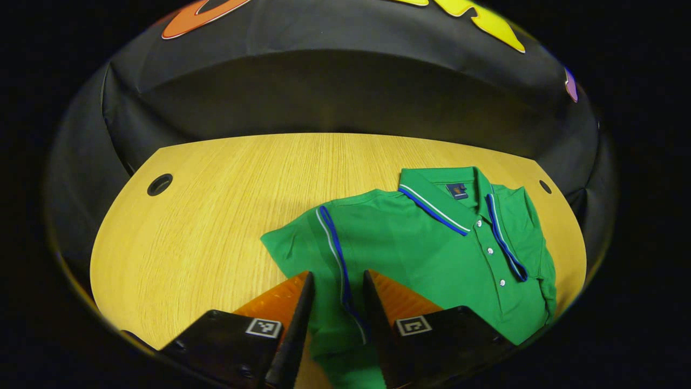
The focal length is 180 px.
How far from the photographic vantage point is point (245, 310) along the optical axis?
6.3cm

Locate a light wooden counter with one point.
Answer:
(216, 216)

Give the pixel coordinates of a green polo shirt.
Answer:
(432, 254)

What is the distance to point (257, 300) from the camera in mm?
76

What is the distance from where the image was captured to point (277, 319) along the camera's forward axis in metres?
0.06
